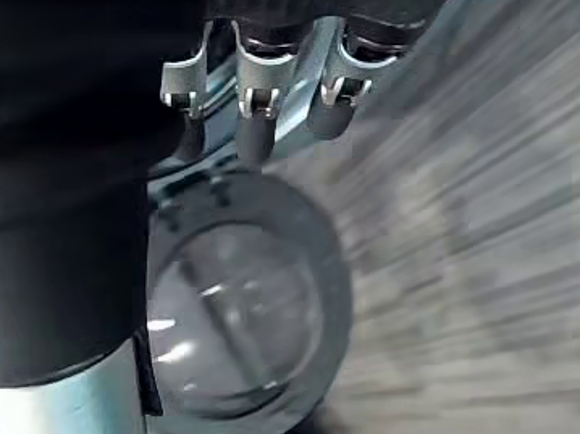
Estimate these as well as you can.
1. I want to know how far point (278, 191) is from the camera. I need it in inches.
25.9
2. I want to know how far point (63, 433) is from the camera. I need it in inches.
2.9
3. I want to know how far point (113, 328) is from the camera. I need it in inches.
2.8
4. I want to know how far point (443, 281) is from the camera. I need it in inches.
37.7
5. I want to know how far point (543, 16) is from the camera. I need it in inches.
26.5
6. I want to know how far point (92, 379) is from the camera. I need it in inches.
2.9
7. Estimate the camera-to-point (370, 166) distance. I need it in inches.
38.3
